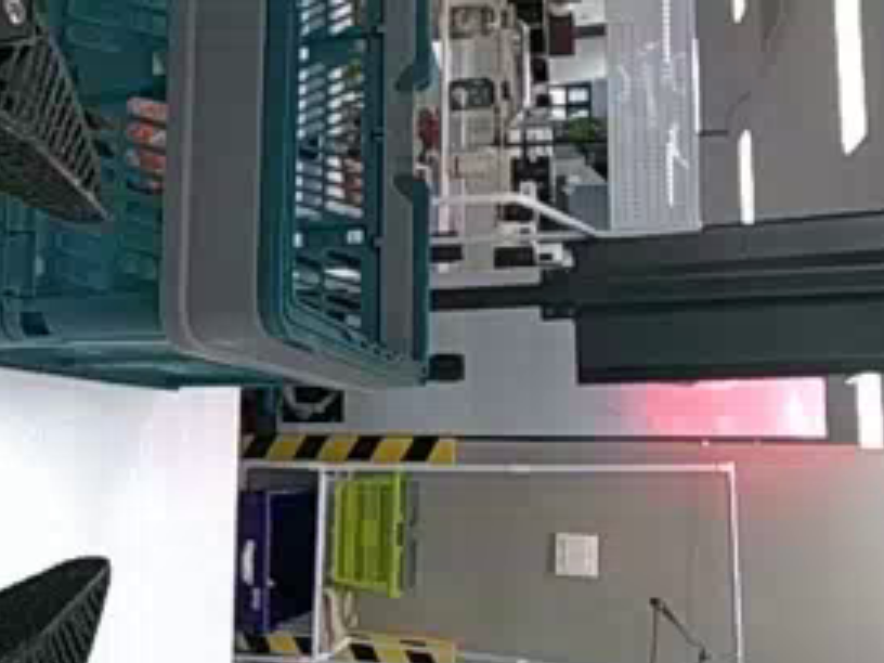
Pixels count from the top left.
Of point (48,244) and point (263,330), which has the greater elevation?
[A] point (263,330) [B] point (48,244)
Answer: A
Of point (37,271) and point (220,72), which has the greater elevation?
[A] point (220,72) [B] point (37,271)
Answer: A
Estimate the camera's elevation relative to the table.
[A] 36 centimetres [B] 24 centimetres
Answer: A
